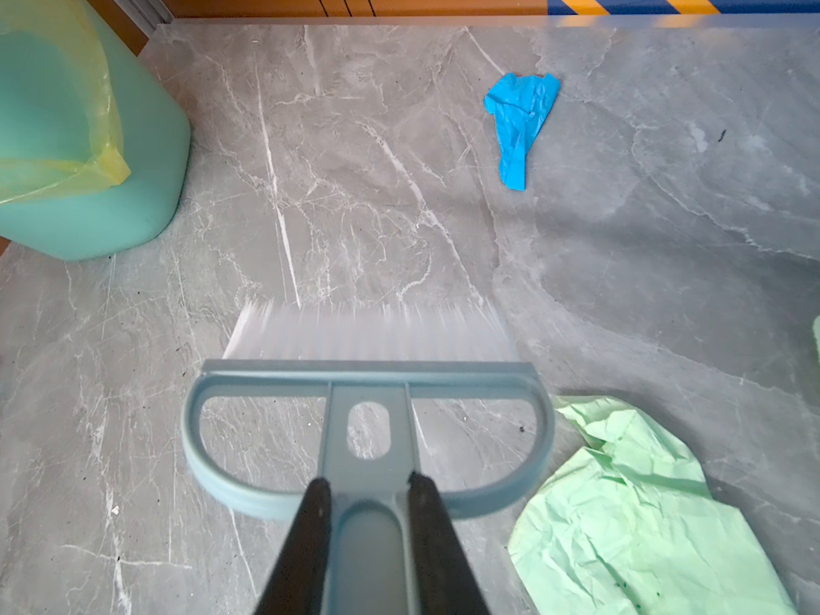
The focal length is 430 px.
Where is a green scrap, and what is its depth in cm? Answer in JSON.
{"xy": [643, 566], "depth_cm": 22.6}
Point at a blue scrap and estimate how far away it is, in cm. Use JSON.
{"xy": [519, 99], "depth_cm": 35.5}
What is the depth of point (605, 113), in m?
0.336
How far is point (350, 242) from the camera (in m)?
0.375
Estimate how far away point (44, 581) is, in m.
0.350
